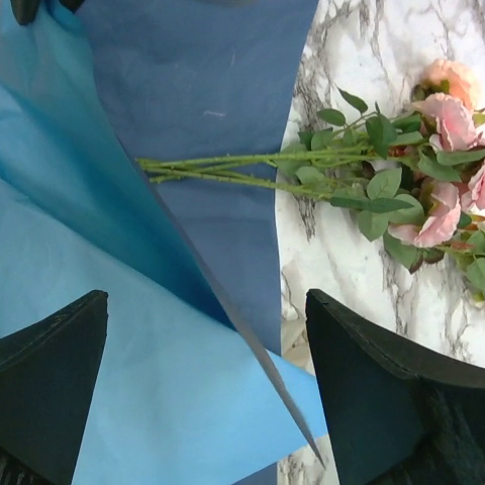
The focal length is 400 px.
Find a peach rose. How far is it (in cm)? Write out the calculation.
Location: (439, 227)
Edges: (410, 243), (458, 192)
Span in pixels = sqrt((458 - 410)^2 + (243 - 192)^2) = 70 px
Real span ≈ 6.8 cm
Depth = focal length * real span / span in pixels = 400 * 6.8 / 70 = 38.9 cm
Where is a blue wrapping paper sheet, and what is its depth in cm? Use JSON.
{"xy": [188, 409], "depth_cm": 30.0}
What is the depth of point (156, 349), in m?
0.300
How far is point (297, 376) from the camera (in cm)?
31.6
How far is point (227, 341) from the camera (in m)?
0.307
